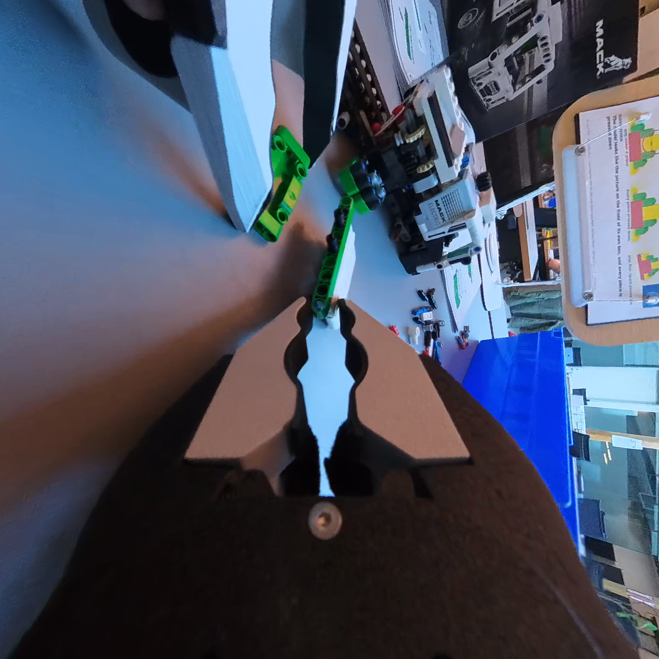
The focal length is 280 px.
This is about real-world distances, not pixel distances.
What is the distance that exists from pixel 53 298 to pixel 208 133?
0.215 feet

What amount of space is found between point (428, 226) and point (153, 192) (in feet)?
0.591

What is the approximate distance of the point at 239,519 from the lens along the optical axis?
5.0cm

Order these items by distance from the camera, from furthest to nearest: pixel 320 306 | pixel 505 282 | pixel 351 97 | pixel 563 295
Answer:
1. pixel 505 282
2. pixel 563 295
3. pixel 351 97
4. pixel 320 306

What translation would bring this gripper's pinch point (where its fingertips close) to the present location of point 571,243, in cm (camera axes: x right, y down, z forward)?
(33.5, -10.4, 22.9)

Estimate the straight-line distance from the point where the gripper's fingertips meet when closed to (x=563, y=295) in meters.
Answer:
0.427

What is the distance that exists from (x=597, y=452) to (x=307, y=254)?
7.083 m

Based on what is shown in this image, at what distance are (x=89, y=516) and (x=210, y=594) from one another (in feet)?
0.222

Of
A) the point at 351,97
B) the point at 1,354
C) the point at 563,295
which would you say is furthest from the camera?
the point at 563,295

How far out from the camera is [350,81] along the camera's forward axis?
17.6 cm

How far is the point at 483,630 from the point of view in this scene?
3.8cm

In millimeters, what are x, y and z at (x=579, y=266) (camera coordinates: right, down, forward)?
(342, -86, 379)

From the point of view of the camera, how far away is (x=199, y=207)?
11.2 centimetres

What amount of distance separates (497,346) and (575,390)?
228.80 inches

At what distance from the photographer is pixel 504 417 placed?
0.926ft

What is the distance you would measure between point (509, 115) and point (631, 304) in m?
0.322

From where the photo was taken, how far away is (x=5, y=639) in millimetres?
68

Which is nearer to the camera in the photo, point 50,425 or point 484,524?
point 484,524

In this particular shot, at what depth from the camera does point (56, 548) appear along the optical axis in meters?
0.076

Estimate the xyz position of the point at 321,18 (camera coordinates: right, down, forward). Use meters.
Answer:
(-0.003, -0.117, 0.104)

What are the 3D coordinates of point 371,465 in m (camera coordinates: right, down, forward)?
(0.011, 0.036, 0.073)

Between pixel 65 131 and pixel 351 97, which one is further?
pixel 351 97

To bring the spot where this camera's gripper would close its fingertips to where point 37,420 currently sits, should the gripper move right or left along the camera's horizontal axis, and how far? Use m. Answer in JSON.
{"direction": "left", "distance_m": 0.078}

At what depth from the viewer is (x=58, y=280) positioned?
0.079 meters

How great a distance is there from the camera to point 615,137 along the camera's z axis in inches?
14.28

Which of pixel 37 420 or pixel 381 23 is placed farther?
pixel 381 23

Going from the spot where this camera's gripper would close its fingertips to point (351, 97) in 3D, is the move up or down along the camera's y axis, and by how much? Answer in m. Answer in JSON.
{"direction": "up", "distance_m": 0.137}
